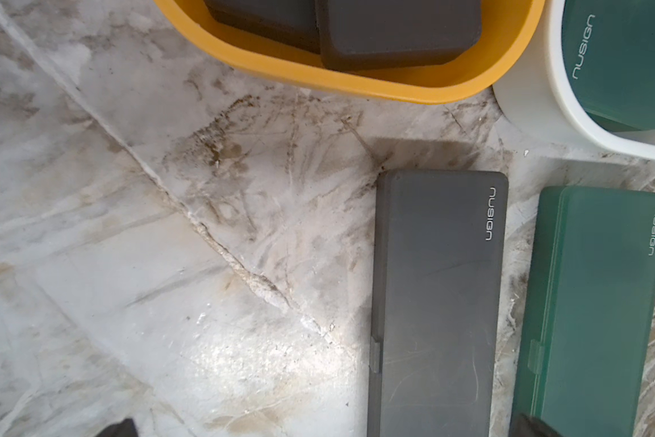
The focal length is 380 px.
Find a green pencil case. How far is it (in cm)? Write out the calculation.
Pixel: (593, 277)
Endpoints: (524, 319), (648, 340)
Span in pixels = sqrt((648 - 524)**2 + (340 - 319)**2) = 126 px
Actual span ~ 7.4 cm
Depth = focal length * actual span / span in pixels = 380 * 7.4 / 126 = 22.3 cm
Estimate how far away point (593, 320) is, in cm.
22.7
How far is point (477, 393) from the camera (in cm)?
21.8
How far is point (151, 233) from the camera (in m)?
0.20
